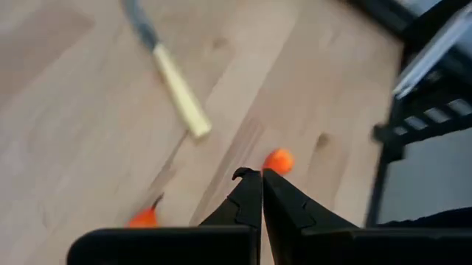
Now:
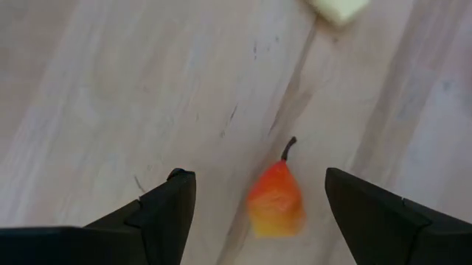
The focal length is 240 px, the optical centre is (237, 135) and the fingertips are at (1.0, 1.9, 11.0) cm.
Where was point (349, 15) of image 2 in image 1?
[201, 133]
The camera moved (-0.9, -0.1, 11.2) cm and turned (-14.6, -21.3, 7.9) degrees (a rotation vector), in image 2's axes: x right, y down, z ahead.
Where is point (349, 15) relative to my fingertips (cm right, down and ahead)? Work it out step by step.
In image 1: (201, 133)
Lens distortion: small
Corrected for the turn = (201, 133) rotated by (14.6, 21.3, -7.9) degrees = (288, 68)
Parallax in x = 288 − 349 = -61 px
Pixels from centre = 288 − 237 = 51 px
Depth = (focal length × move right − pixels from centre × move ahead) / parallax = (240 × (-0.9) − 51 × 11.2) / (-61) = (-216 − 571.2) / (-61) = -787.2 / (-61) = 12.9 cm
Right of the camera = (x − centre x) × depth / focal length = (349 − 237) × 12.9 / 240 = 6.0 cm
Down from the camera = (y − centre y) × depth / focal length = (15 − 135) × 12.9 / 240 = -6.5 cm
From the fingertips = (right, down, depth) − fingertips = (6.0, -6.5, 12.9) − (1.0, 1.9, 11.0) = (5.0, -8.4, 1.9) cm
Between the fingers? no
